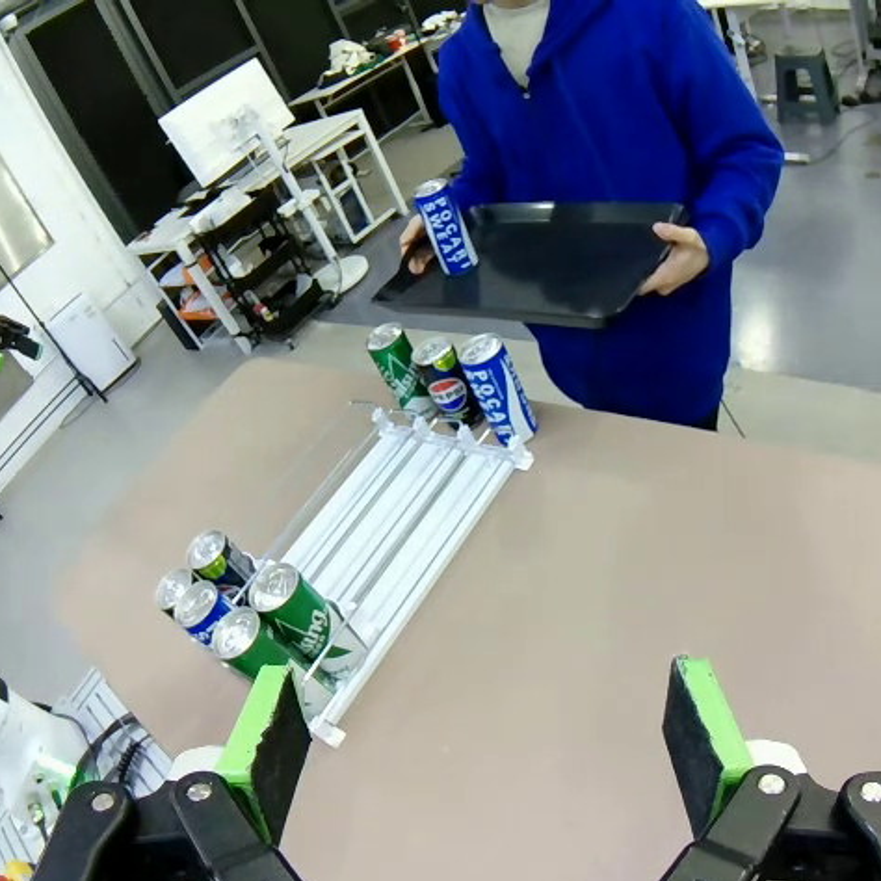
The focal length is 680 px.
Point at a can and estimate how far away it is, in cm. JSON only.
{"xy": [487, 363], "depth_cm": 70.8}
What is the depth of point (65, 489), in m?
3.153
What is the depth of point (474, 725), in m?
0.568
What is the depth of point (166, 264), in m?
3.723
